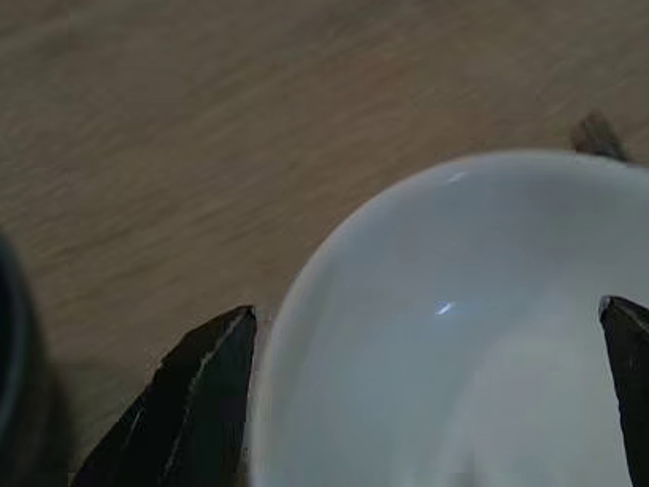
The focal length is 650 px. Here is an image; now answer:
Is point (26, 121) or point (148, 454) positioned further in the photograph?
point (26, 121)

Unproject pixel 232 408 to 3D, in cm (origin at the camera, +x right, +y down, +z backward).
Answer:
(-1.3, 2.4, -9.4)

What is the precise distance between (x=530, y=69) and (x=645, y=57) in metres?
0.055

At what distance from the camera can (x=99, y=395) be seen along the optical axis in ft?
0.617

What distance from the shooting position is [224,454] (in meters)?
0.089

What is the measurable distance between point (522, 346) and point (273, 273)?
0.080 m

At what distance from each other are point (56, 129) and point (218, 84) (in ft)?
0.195

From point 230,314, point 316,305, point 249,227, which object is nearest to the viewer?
point 230,314

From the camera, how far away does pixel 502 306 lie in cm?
19.0

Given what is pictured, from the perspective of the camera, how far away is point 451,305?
18.7 centimetres

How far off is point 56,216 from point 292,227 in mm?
76

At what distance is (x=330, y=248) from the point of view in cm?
15.8

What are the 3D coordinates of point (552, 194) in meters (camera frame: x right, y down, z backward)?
(0.065, -0.014, -0.179)

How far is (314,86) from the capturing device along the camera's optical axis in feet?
0.829

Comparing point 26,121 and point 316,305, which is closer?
point 316,305

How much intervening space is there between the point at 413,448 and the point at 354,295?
43 mm

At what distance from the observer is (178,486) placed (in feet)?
0.234

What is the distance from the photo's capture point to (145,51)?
0.840 feet

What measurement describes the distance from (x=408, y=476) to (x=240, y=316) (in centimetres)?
8.6

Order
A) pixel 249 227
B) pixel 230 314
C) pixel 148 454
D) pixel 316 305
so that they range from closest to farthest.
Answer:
pixel 148 454 < pixel 230 314 < pixel 316 305 < pixel 249 227

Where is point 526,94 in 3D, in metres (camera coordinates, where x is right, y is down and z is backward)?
(0.083, -0.061, -0.258)

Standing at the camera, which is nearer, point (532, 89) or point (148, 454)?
point (148, 454)

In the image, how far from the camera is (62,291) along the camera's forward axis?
20.4 centimetres
